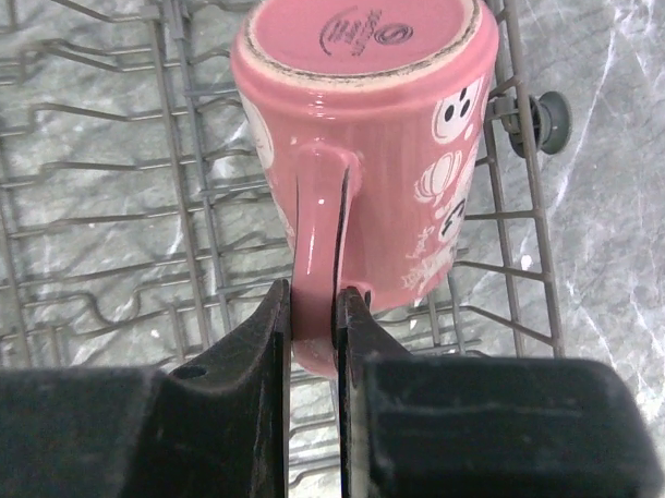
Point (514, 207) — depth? About 11.1 in.
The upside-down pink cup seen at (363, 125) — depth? About 4.8 in.
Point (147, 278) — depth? About 10.3 in.
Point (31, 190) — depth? About 9.9 in.
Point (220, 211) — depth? About 10.3 in.
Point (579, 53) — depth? About 11.0 in.
